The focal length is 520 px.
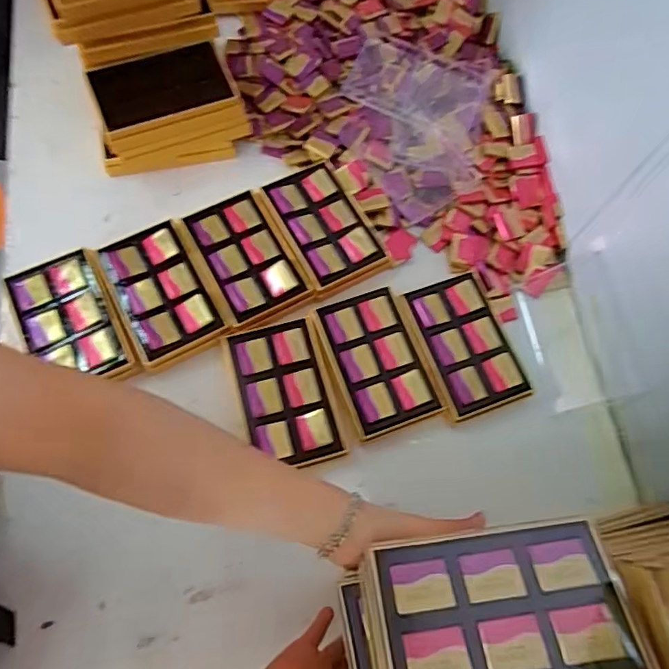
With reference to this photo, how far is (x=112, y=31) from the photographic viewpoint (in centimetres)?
63.8

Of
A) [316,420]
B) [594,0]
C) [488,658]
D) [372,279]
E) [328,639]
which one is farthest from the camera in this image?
[594,0]

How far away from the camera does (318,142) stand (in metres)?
0.71

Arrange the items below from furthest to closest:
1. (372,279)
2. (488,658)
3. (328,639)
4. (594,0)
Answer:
(594,0) > (372,279) > (328,639) > (488,658)

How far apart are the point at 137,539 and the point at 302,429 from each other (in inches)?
8.23

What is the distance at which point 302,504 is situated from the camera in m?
0.39

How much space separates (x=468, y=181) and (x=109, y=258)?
18.17 inches

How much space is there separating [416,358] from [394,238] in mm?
178

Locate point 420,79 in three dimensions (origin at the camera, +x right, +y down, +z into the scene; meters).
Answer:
(0.120, -0.358, 0.736)

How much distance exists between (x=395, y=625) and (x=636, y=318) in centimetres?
46.0

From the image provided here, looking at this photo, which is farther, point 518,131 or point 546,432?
point 518,131

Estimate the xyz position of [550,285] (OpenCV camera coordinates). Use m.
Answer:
(0.279, -0.063, 0.672)

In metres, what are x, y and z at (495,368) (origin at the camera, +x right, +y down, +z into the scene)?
(0.186, 0.039, 0.603)

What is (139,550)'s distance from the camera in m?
0.56

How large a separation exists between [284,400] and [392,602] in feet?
0.89

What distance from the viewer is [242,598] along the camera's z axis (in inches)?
21.06

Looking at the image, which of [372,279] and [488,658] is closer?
[488,658]

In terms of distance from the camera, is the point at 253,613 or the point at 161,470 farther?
the point at 253,613

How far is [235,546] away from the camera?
1.823 ft

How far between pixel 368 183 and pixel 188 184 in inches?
9.58

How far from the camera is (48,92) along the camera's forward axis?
79.6 cm

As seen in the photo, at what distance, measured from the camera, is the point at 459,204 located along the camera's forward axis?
2.272ft

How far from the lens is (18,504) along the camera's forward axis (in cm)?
55.3
